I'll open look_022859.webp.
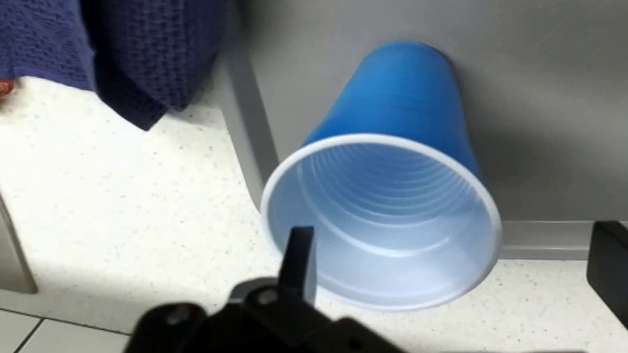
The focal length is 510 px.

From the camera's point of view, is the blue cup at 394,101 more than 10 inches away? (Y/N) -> N
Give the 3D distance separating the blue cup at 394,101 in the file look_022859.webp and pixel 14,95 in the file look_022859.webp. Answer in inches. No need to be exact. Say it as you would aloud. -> eleven inches
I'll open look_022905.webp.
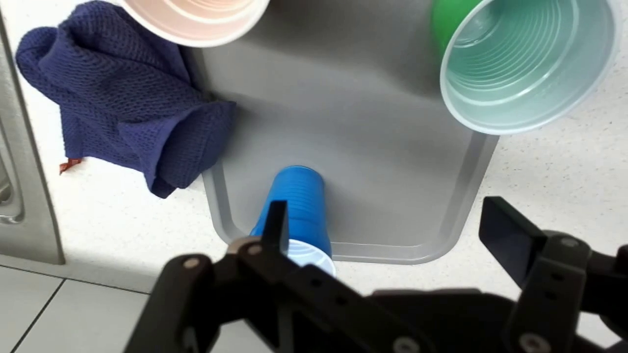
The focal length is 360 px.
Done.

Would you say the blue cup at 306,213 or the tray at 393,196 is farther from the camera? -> the tray
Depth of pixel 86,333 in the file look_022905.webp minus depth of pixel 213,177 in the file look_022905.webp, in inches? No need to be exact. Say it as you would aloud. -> four inches
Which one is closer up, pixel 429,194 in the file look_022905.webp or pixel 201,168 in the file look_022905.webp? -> pixel 201,168 in the file look_022905.webp
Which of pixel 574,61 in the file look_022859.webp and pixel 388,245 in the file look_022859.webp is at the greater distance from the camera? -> pixel 574,61 in the file look_022859.webp
